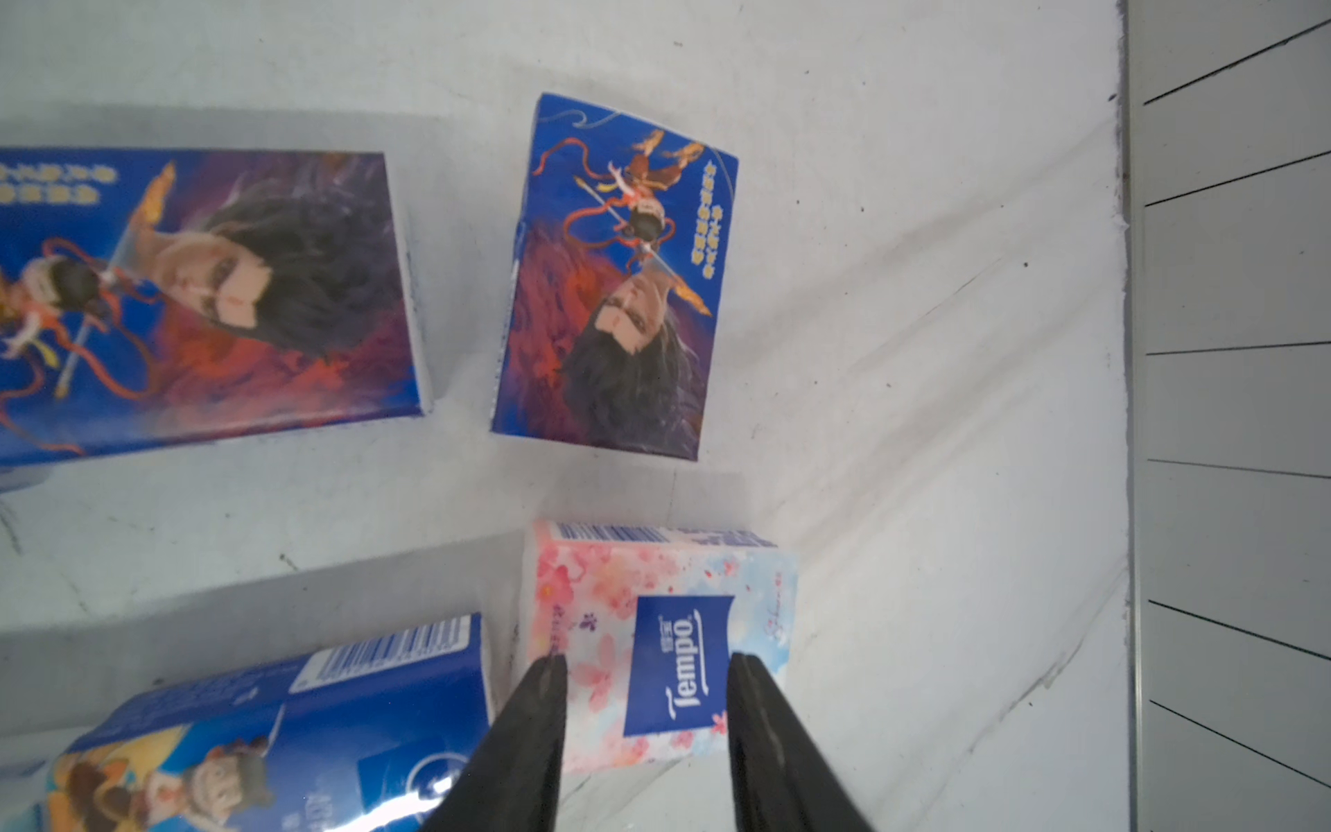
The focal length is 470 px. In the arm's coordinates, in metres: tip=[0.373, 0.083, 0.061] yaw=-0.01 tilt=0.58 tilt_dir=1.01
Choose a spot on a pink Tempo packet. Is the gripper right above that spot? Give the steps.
Pink Tempo packet: pixel (647, 570)
Where the gripper would land: (629, 646)
Error right in the image ≈ 0.004 m
Error up in the image ≈ 0.016 m
Image right, in the arm's axes = (cos(yaw), sin(yaw)) = (cos(-0.01), sin(-0.01)) = (1.000, -0.010)
Image up, in the arm's axes = (-sin(yaw), cos(yaw)) = (0.010, 1.000)
Move = error right × image right + error up × image up = 0.004 × (1.000, -0.010) + 0.016 × (0.010, 1.000) = (0.004, 0.016) m
Target = tip + move = (0.373, 0.083) + (0.004, 0.016) = (0.377, 0.099) m
Distance to move = √(0.004² + 0.016²) = 0.016 m
Lined up (within 0.02 m)? 0.016 < 0.02, so yes
